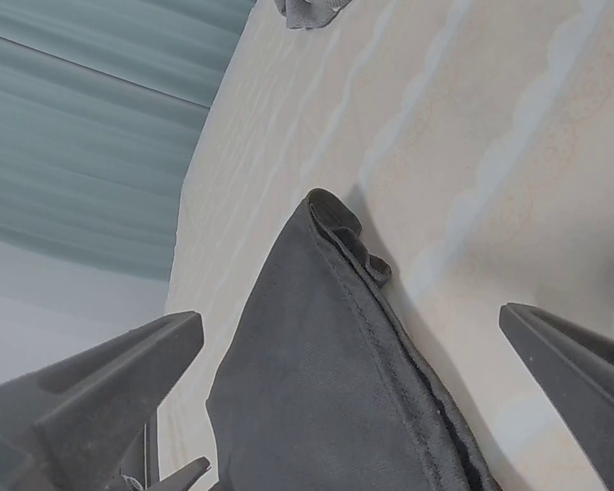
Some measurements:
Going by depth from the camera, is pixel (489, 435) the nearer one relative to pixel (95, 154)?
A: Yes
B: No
A: Yes
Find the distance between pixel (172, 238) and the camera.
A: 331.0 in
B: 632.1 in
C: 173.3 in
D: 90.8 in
D: 90.8 in
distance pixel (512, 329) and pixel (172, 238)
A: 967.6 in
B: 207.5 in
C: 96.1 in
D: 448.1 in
C: 96.1 in
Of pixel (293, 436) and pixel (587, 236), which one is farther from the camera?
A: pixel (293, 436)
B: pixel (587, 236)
A: pixel (293, 436)
